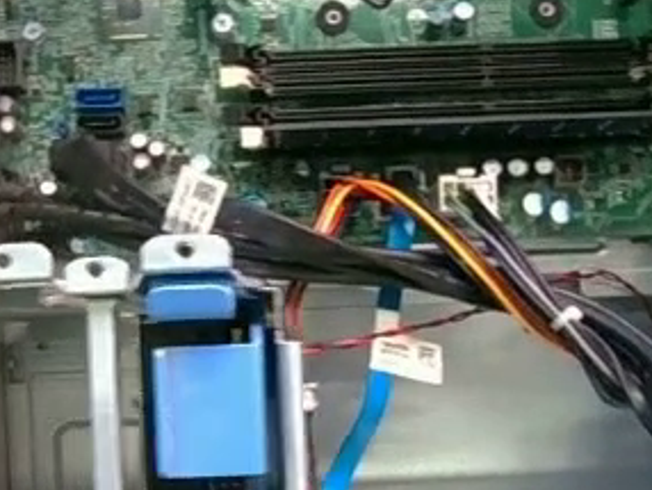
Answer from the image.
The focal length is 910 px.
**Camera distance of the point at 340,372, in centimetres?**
32.5

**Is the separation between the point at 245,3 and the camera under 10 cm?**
no

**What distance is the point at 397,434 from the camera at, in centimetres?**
33.5

